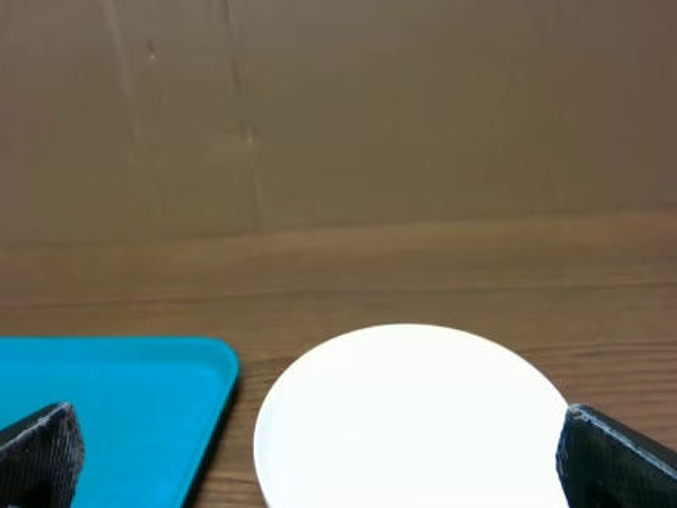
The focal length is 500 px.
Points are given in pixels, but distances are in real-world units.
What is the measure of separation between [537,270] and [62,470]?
47.1 centimetres

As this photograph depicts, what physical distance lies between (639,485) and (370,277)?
43.9 centimetres

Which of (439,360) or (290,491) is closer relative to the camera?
(290,491)

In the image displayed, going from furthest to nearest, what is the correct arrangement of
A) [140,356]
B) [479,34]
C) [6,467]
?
[479,34]
[140,356]
[6,467]

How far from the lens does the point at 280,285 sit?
51.5 centimetres

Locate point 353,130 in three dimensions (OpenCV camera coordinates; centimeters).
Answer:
(1.6, -14.3, 57.7)

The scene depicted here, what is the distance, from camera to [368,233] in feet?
1.98

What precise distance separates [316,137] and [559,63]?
270 millimetres

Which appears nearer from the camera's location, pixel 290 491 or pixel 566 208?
pixel 290 491

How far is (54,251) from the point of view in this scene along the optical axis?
2.162 ft

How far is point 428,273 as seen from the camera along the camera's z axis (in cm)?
50.7

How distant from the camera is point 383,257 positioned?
0.55 meters

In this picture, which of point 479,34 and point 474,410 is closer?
point 474,410

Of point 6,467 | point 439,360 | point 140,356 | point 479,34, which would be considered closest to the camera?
point 6,467

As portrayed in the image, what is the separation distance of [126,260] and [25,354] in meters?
0.20

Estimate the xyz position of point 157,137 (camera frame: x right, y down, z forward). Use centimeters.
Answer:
(-22.4, -14.4, 60.5)

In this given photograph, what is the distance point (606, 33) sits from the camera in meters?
0.51

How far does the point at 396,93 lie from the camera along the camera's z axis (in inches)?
21.79

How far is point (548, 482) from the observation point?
0.27 metres

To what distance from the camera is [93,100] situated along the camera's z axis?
59.2cm

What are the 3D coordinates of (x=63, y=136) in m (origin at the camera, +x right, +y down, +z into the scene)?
(-0.350, -0.150, 0.616)

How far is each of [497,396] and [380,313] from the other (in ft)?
0.49

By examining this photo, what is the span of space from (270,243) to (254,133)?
0.13 metres
